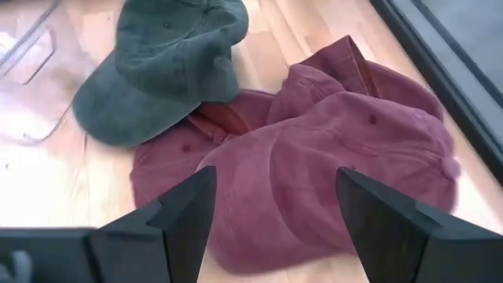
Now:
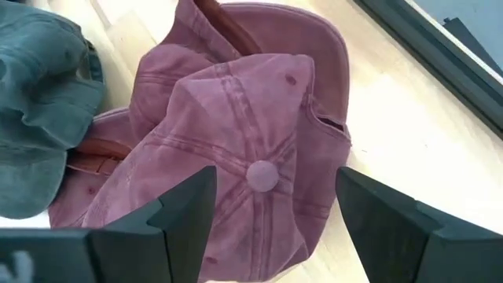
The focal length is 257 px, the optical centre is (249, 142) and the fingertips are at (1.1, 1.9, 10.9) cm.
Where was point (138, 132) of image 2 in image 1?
[273, 115]
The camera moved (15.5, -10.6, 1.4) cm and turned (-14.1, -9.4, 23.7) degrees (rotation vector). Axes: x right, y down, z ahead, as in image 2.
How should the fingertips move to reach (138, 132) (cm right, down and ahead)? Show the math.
Same point in image 1: (273, 115)
Lens distortion: small
Without the rotation = (273, 115) rotated by (14.1, 9.4, -23.7) degrees = (290, 31)
Shift in x = 290 - 138 = 152 px
Pixels from centre = 290 - 249 = 41 px
Depth = (focal length * move right - pixels from centre * move ahead) / shift = (257 * 15.5 - 41 * 1.4) / 152 = (3983.5 - 57.4) / 152 = 3926.1 / 152 = 25.8 cm
Right of the camera = (x - centre x) * depth / focal length = (138 - 249) * 25.8 / 257 = -11.1 cm
Down from the camera = (y - centre y) * depth / focal length = (132 - 142) * 25.8 / 257 = -1.0 cm
From the fingertips = (right, down, depth) - fingertips = (-11.1, -1.0, 25.8) - (1.1, 1.9, 10.9) = (-12.2, -2.9, 14.9) cm
Between the fingers? no
